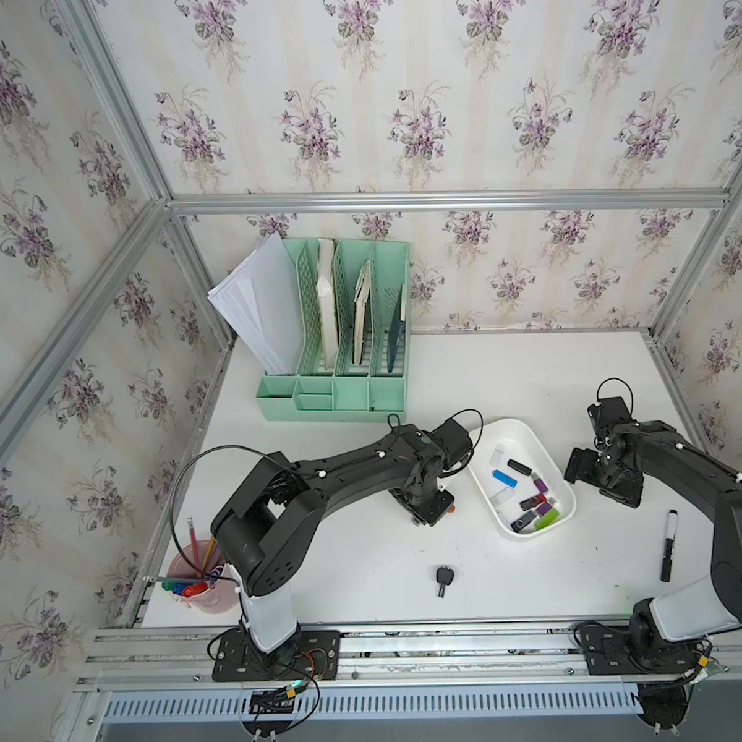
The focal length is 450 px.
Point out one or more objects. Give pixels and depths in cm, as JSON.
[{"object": "white book in organizer", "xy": [325, 287], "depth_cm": 94.1}, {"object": "white paper stack", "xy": [260, 298], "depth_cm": 96.5}, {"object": "green desk file organizer", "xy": [355, 293], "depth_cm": 100.8}, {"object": "black car key", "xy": [444, 575], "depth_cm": 79.5}, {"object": "beige notebook in organizer", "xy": [361, 323], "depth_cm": 104.3}]
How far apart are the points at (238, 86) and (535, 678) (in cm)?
114.1
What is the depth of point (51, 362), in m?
0.648
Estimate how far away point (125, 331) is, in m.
0.870
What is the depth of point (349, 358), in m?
1.152
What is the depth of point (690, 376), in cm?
116.6
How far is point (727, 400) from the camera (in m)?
1.031
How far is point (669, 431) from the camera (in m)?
0.652
